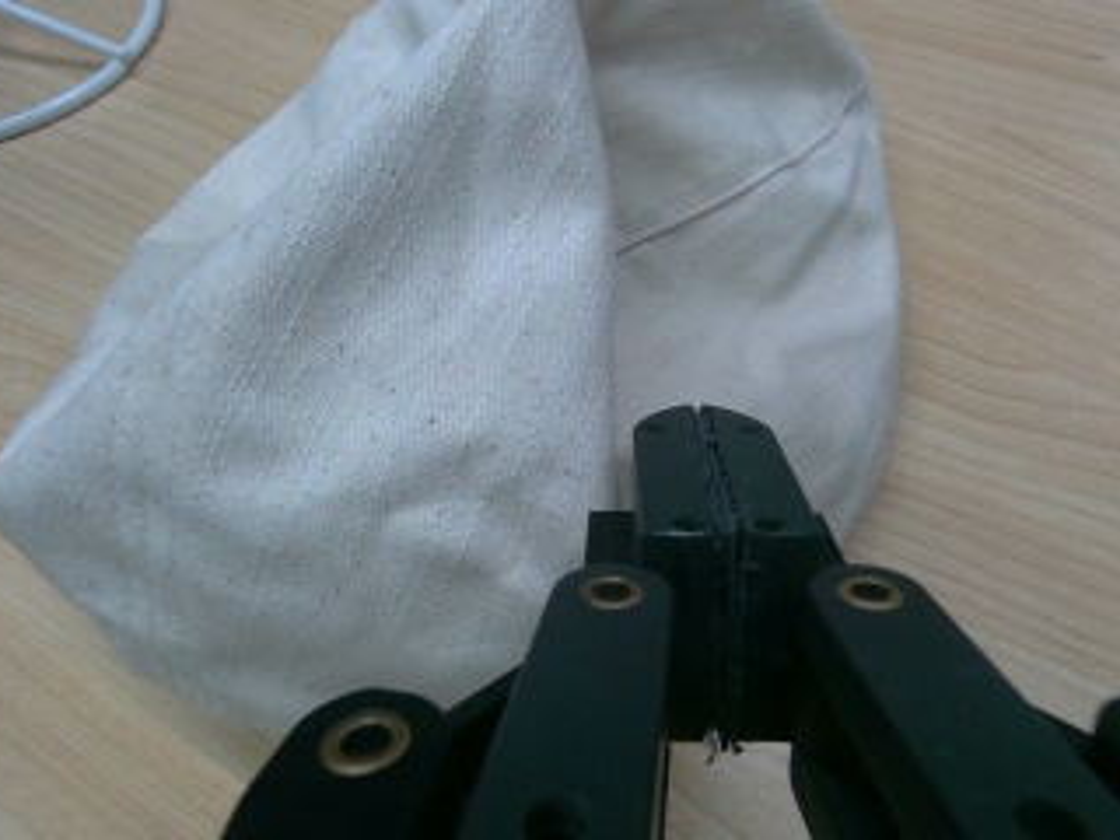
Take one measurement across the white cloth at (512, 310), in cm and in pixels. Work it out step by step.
Actual size ≈ 22.7 cm
Edge pixels: (5, 533), (877, 151)
Size in pixels = √((877 − 5)² + (533 − 151)²) = 952 px
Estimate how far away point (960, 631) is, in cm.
6.5
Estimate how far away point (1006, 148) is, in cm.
25.0
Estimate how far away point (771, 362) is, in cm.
19.4
